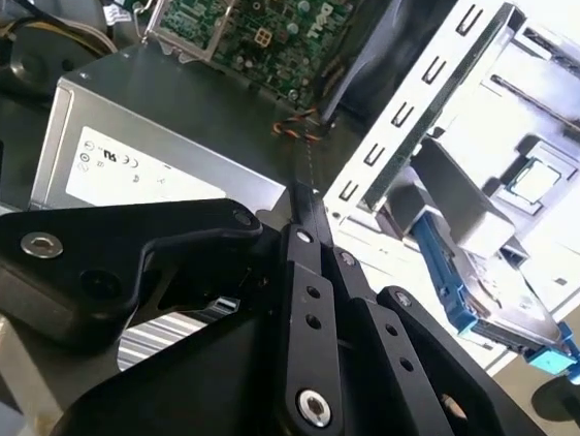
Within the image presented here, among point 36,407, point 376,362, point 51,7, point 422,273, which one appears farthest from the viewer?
point 422,273

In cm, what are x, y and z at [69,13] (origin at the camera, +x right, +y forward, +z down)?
(-17.1, 31.3, -15.9)

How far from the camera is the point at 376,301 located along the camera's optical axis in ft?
0.371

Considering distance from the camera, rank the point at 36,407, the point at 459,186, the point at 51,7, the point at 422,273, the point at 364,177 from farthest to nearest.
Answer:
1. the point at 422,273
2. the point at 51,7
3. the point at 459,186
4. the point at 364,177
5. the point at 36,407

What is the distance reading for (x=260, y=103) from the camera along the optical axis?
0.322 m

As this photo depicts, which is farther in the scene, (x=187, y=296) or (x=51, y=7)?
(x=51, y=7)

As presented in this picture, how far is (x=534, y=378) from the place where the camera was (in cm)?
202.3

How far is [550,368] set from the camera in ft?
0.970

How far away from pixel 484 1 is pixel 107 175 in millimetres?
194

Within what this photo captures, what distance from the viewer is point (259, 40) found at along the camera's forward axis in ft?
1.004

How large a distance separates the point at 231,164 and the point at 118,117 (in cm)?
6.0

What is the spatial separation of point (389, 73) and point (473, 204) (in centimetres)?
11.6

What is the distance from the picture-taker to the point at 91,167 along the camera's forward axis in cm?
21.5

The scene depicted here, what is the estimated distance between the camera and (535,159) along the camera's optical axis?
36.0 cm

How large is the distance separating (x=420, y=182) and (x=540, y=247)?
167 millimetres

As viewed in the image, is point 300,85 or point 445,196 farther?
point 300,85

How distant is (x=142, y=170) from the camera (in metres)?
0.216

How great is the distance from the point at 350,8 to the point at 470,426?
29.5 cm

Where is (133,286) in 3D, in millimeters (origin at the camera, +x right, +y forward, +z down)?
(-28, 72, 12)

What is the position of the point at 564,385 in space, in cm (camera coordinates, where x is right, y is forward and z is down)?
(129.3, 191.5, 79.2)

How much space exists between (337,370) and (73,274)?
0.048 metres

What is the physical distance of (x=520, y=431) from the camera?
80 mm

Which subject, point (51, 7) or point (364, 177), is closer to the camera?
point (364, 177)
